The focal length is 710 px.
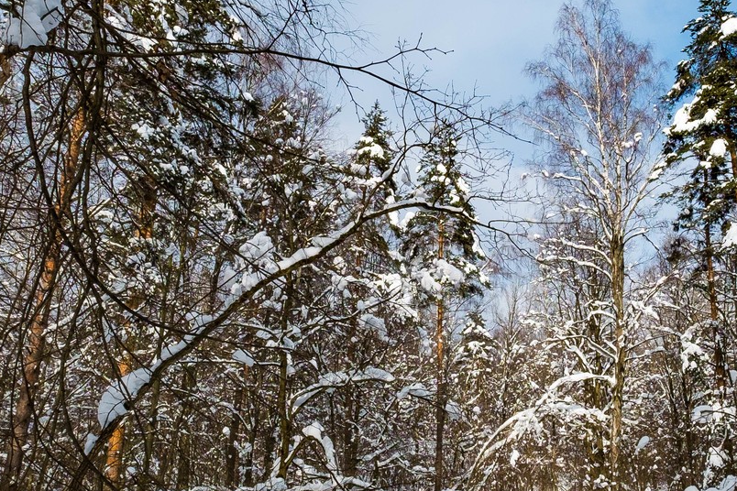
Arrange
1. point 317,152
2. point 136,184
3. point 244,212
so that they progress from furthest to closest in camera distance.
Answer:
point 317,152 → point 244,212 → point 136,184

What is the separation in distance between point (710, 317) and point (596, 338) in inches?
98.7

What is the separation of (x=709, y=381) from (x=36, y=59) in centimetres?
1481

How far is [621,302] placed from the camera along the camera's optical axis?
12733 millimetres

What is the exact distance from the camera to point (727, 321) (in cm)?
1115

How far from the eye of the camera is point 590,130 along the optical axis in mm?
14085

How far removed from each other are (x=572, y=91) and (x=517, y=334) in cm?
1542

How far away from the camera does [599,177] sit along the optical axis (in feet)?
44.7

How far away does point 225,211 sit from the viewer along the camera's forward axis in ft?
10.9

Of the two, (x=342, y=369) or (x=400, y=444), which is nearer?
(x=342, y=369)

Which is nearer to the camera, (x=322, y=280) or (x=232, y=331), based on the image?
(x=232, y=331)

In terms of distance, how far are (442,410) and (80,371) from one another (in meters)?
10.1

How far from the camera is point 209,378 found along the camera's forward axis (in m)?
9.36

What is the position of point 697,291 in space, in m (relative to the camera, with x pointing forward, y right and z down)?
(14.22, 7.04, 0.99)

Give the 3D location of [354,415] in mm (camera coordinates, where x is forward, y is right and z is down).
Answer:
(15092, -201, 3660)

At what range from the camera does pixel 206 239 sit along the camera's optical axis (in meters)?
2.62

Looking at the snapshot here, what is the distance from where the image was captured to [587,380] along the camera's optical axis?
1380 cm

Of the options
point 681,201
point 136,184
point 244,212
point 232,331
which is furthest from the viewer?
point 681,201

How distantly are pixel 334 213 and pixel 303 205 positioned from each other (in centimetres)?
35

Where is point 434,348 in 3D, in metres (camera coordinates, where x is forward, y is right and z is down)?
(18.49, 1.86, 2.76)

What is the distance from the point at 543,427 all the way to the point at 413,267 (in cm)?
502

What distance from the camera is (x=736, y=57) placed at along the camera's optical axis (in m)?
12.6
